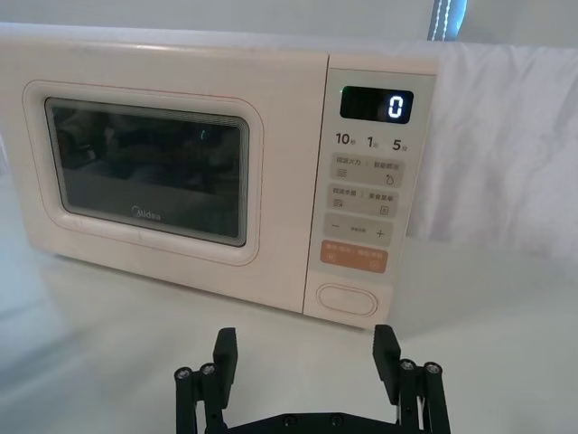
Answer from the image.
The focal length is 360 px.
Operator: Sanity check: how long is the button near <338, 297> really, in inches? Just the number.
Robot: 2.2
